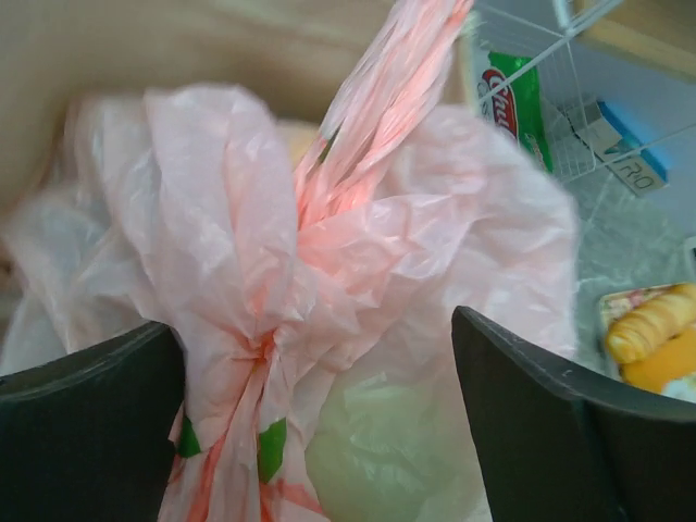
[request] Which one's nearer, pixel (489, 470) or pixel (606, 289)? Answer in JSON.
[reply] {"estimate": "pixel (489, 470)"}
[request] How far away does pixel (688, 297) sit from the point where this was shot? In centimetres, please. Answer in JSON.
[reply] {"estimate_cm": 69}
[request] Pixel (530, 239): less than 40 centimetres from camera? Answer in JSON.
[reply] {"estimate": true}
[request] So how far away from us is pixel (632, 405) in this picture? In centimetres, please. Answer in JSON.
[reply] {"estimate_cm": 7}
[request] distance pixel (530, 239) and pixel (606, 289)
In centimetres, please. Answer in JSON.
[reply] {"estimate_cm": 58}
[request] Pixel (489, 99) closer than 100 centimetres to the lens? Answer in JSON.
[reply] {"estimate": true}
